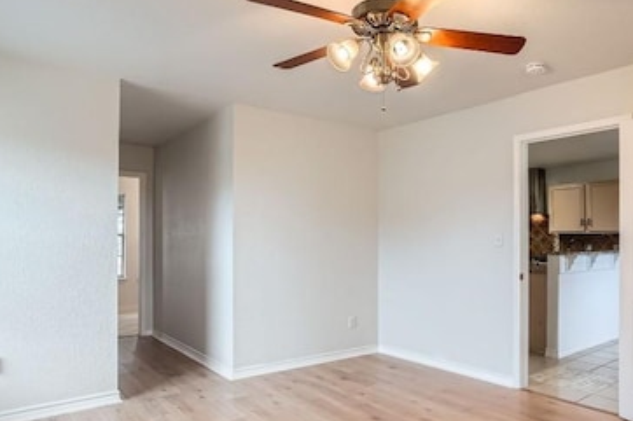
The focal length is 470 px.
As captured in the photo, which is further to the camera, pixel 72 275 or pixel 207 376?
pixel 207 376

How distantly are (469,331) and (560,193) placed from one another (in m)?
3.81

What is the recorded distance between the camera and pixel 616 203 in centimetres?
613

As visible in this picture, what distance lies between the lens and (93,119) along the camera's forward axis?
3.69 m

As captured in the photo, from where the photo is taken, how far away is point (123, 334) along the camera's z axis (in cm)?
642

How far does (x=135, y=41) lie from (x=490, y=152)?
279 centimetres

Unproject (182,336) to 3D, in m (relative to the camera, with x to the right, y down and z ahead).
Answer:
(-1.45, 1.42, 5.40)

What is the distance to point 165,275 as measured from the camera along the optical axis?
19.9 feet

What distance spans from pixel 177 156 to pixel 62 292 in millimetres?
2545

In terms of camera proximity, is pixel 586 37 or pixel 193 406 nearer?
pixel 586 37

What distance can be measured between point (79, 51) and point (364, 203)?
286cm

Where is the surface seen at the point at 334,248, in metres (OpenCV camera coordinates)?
(0.22, 0.41, 4.84)

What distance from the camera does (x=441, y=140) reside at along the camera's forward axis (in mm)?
4469

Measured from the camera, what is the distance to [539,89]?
3.59 m

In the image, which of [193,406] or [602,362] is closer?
[193,406]

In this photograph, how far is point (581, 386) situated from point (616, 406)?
0.50m

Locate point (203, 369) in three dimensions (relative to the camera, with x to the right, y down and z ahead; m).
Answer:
(-1.04, 1.53, 4.56)

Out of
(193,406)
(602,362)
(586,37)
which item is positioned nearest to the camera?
(586,37)

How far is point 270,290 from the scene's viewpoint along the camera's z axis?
444 cm

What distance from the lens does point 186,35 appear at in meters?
2.94

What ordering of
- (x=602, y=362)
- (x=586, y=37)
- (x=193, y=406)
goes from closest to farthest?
(x=586, y=37) < (x=193, y=406) < (x=602, y=362)

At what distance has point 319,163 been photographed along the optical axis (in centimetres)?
479

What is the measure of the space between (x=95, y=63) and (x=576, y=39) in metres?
3.11
